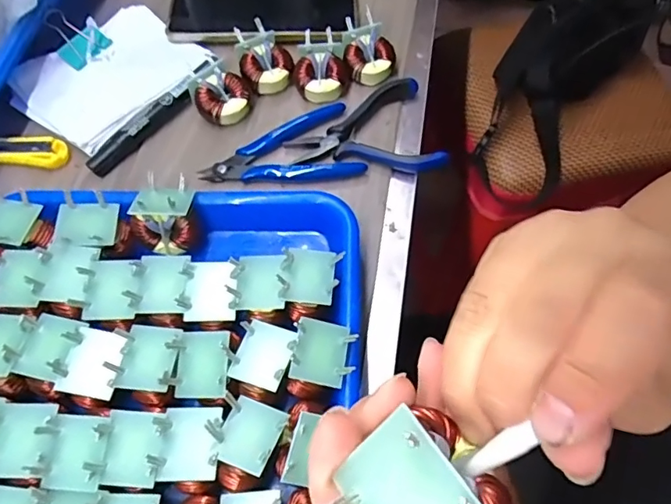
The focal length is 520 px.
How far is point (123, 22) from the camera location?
0.46 m

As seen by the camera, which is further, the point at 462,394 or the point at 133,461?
the point at 133,461

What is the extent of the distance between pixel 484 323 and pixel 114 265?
24.7 cm

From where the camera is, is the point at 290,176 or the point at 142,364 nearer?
the point at 142,364

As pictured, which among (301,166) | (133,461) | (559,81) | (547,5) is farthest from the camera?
(547,5)

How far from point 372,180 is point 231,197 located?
0.350ft

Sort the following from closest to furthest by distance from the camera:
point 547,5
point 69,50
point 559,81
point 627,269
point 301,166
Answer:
point 627,269 < point 301,166 < point 69,50 < point 559,81 < point 547,5

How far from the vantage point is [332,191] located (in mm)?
391

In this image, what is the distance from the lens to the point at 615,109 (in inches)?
26.28

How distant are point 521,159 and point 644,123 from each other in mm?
178

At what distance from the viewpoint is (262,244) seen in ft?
1.20

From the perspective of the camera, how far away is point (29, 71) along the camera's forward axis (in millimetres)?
424

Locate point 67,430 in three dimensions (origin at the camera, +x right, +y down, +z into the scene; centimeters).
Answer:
(-13.9, 9.3, 27.8)

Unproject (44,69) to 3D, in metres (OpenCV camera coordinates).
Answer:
(-0.234, -0.148, 0.433)

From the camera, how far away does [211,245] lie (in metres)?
0.37

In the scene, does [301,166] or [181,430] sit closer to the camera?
[181,430]

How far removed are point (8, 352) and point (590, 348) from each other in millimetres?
291

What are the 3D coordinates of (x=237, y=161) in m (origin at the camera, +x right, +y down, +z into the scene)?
(-0.073, -0.068, 0.396)

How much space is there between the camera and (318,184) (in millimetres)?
391

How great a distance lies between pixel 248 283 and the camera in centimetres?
31.1

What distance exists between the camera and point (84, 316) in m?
0.31

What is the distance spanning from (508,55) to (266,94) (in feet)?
1.24

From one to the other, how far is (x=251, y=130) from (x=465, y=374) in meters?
0.32
